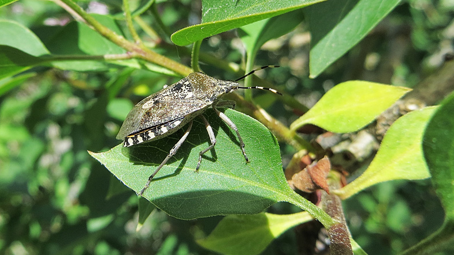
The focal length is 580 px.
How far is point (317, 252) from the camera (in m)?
0.067
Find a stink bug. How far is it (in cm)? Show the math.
Position in the image: (181, 113)
Edges: (118, 139), (275, 66)
Apparent size = sqrt((275 - 118)^2 + (139 - 66)^2) = 173 px
Real size ≈ 2.0 cm
Depth = focal length * real size / apparent size = 580 * 2.0 / 173 = 6.7 cm
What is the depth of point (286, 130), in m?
0.062
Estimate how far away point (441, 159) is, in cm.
4.4
